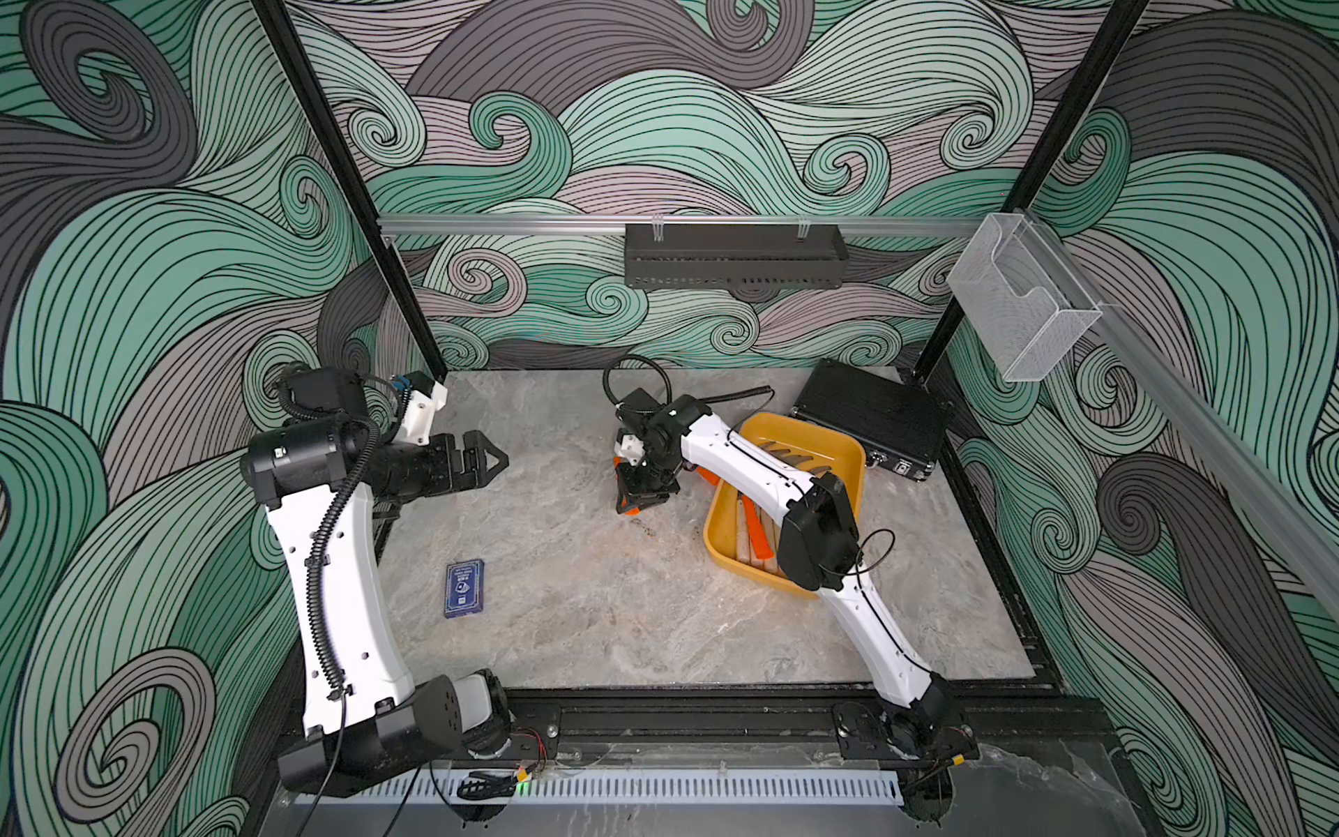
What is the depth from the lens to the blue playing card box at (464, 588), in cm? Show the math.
Physical size ≈ 9.0 cm
Edge pixels: (464, 561), (464, 615)
Size in pixels = 615 - 561 = 54 px
Focal length ≈ 510 px
Distance from the camera = focal length * physical size / size in pixels = 510 * 9.0 / 54 = 85.0 cm
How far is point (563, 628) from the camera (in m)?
0.849
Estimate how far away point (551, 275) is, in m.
1.080
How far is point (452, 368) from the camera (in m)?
1.274
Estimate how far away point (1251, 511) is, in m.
0.548
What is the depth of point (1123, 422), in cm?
74.4
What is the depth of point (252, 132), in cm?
70.5
